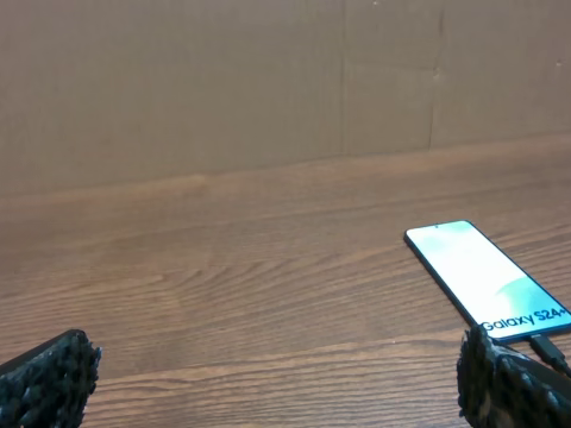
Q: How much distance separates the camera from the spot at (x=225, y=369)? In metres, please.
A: 0.292
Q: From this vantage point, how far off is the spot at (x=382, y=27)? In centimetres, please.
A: 54.9
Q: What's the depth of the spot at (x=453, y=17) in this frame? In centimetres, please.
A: 55.2
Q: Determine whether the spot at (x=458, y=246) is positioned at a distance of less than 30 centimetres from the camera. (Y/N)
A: N
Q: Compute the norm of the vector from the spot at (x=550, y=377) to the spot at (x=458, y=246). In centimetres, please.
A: 34.3
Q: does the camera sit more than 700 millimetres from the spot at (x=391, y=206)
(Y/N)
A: N
